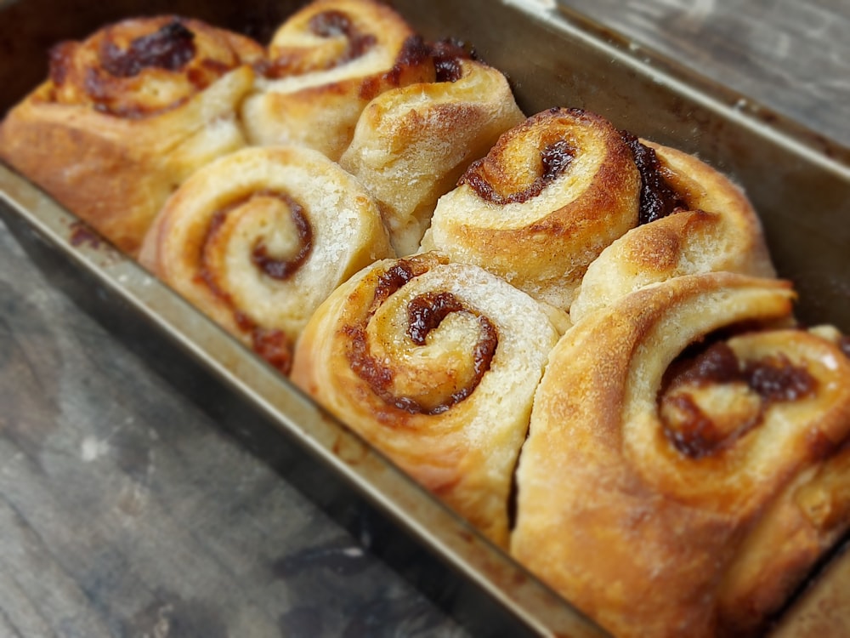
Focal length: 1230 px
> Which of point (187, 424) and the cinnamon roll at (432, 375) is the camera farther from?
point (187, 424)
> Which of point (48, 149) and point (474, 227) is the camera farther from?
point (48, 149)
> From this vantage point, how far off is point (39, 384)? Measure in m. No need to be exact.
about 0.35 meters
